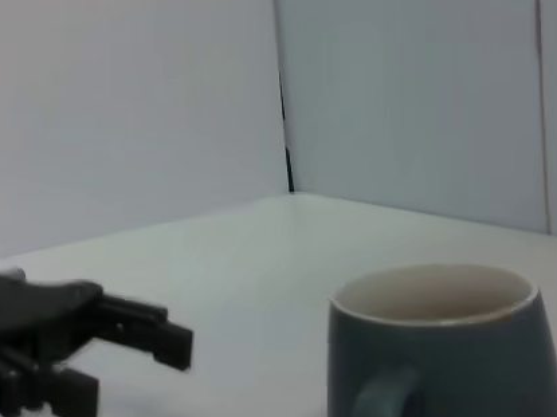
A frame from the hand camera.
**please estimate depth for the point at (x=258, y=153)
A. 1045 millimeters B. 2201 millimeters**
A

**Where along the depth axis is the point at (x=384, y=125), counting from the camera?
A. 887 millimeters B. 4022 millimeters C. 1889 millimeters D. 8565 millimeters**
A

**nearer the camera? the cup at (x=448, y=384) or the point at (x=181, y=164)
A. the cup at (x=448, y=384) B. the point at (x=181, y=164)**
A

